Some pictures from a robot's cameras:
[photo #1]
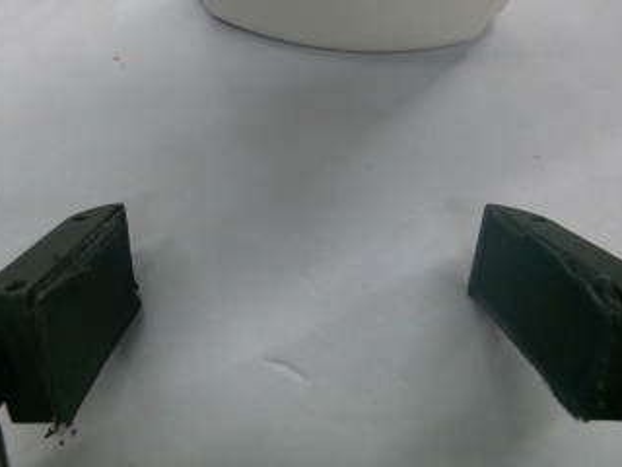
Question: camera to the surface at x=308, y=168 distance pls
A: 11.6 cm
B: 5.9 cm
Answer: A

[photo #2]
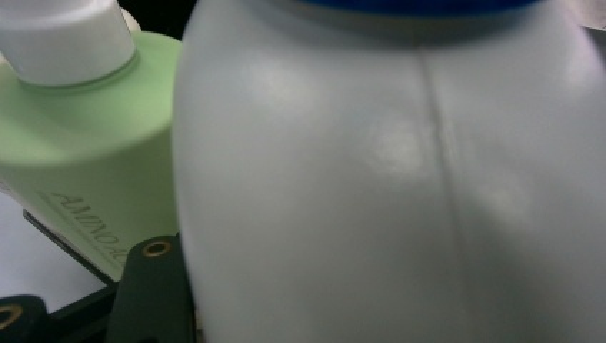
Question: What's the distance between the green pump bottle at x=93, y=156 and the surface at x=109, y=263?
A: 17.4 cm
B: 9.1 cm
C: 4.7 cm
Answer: C

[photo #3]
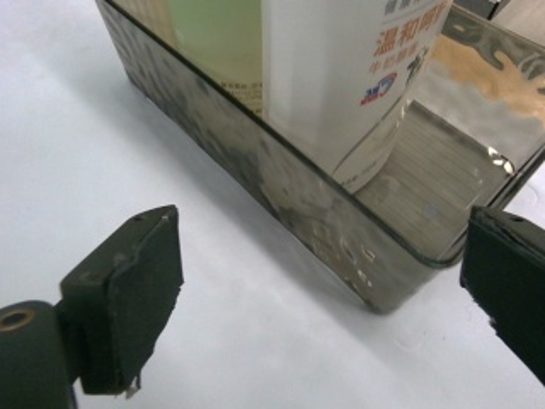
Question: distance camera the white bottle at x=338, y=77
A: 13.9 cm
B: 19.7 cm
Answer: A

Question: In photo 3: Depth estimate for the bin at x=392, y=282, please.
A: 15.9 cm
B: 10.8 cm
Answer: A

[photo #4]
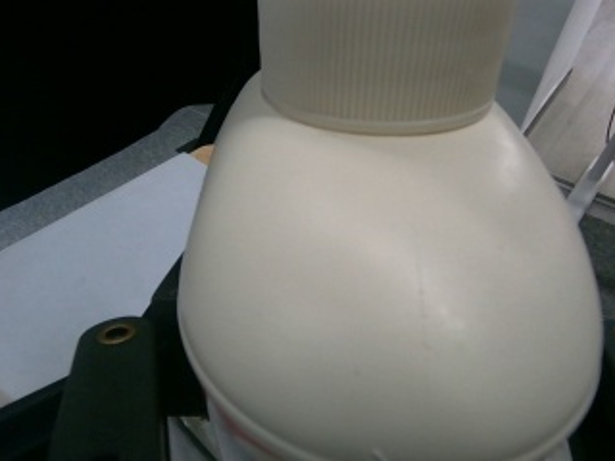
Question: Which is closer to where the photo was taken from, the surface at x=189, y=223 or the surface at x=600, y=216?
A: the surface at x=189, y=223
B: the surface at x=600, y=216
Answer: A

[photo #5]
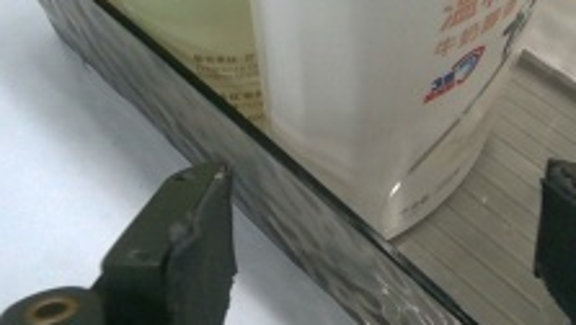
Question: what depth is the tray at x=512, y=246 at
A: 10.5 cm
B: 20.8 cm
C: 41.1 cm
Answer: B

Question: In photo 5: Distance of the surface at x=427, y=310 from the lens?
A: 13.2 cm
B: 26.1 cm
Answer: A

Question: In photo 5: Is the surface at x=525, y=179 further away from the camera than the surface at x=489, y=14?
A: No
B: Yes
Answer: B

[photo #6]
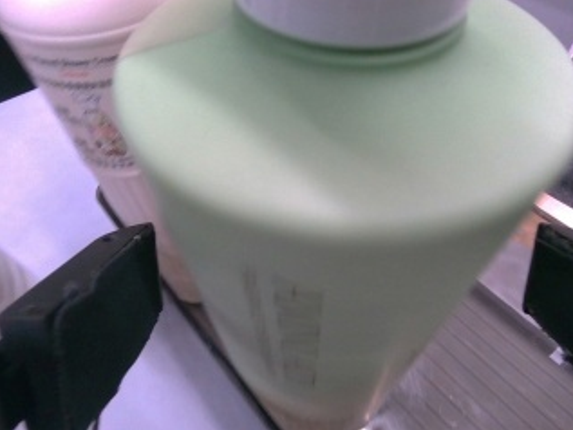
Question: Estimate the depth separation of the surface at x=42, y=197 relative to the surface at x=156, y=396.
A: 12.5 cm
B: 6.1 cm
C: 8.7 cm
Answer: C

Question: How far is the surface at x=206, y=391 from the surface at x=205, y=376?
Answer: 0.8 cm

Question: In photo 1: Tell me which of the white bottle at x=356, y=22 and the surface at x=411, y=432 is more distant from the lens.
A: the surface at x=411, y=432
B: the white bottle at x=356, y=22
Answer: B

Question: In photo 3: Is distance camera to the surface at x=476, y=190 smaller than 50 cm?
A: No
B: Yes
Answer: B

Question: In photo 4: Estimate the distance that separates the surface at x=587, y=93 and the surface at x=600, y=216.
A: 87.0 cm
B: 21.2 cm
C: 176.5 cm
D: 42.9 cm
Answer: A

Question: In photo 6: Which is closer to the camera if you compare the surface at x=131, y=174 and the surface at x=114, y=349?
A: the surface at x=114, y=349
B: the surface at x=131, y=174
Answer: A

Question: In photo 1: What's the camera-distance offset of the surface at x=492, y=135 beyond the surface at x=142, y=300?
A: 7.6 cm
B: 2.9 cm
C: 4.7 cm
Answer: B

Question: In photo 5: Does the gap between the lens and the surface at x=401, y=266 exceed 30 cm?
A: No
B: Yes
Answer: A

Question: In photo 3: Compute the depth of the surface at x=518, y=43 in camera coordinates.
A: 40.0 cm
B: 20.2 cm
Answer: B

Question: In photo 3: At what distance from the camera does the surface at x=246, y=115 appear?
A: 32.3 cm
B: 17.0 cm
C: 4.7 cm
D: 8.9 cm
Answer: B

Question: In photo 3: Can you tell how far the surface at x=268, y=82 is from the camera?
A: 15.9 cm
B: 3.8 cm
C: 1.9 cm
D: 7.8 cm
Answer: A

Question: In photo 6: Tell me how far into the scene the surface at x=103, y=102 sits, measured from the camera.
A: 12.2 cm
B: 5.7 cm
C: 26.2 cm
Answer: A

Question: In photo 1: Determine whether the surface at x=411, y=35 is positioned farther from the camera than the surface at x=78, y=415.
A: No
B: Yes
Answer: B

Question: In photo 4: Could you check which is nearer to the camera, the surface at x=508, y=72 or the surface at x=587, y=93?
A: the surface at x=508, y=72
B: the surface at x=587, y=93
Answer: A

